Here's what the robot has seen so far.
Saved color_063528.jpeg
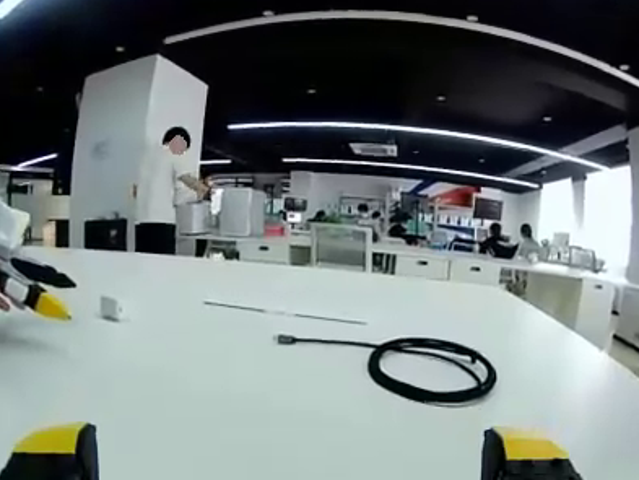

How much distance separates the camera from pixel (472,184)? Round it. 5.8 m
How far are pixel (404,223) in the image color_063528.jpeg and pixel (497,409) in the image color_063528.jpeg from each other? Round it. 5.6 m
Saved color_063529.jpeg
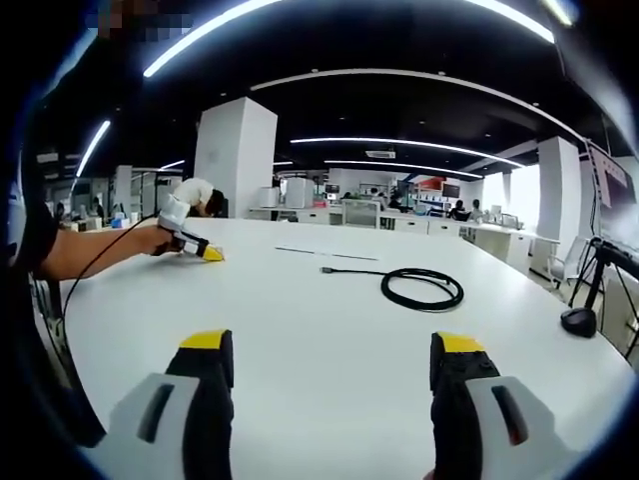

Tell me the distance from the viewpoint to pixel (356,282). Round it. 0.4 m
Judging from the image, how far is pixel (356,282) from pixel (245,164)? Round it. 3.1 m
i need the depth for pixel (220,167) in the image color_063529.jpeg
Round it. 2.8 m
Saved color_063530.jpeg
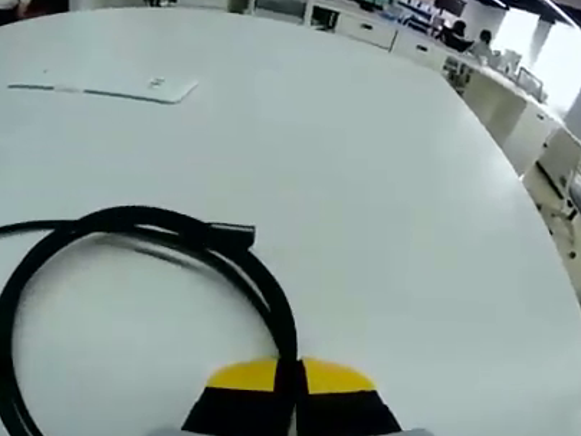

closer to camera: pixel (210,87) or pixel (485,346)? pixel (485,346)
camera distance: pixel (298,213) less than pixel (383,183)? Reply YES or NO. YES
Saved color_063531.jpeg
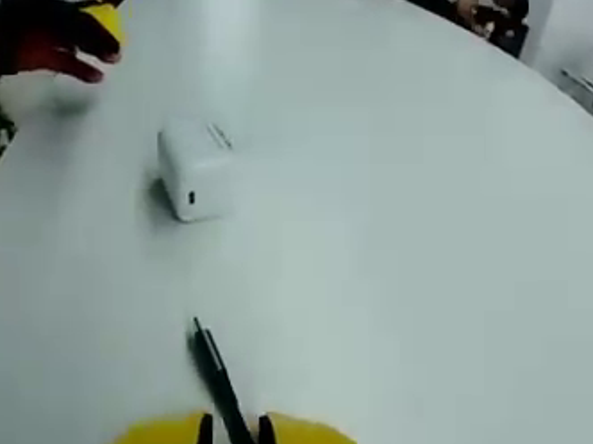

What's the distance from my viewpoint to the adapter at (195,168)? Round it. 0.2 m
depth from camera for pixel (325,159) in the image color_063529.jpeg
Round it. 5.5 m
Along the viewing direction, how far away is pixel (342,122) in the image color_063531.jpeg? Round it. 0.3 m
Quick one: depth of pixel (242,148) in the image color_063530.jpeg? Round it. 0.2 m
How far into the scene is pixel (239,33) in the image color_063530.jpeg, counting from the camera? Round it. 0.5 m
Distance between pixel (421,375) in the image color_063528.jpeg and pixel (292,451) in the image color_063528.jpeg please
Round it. 0.2 m
